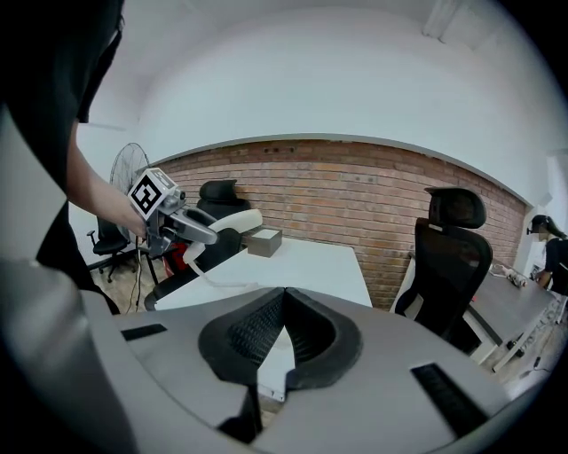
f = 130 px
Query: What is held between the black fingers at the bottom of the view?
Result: Nothing
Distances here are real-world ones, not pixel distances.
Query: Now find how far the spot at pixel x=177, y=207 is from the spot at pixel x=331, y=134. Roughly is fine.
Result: 833 mm
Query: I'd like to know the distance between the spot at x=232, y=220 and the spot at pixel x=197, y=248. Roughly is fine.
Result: 98 mm
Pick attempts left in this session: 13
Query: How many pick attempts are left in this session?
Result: There are 13 pick attempts left in this session.
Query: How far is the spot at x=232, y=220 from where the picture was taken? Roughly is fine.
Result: 253 mm
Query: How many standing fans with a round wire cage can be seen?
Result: One
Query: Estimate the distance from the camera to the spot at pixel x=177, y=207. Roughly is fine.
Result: 228 mm
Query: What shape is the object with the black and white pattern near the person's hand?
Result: It is shaped like a cube.
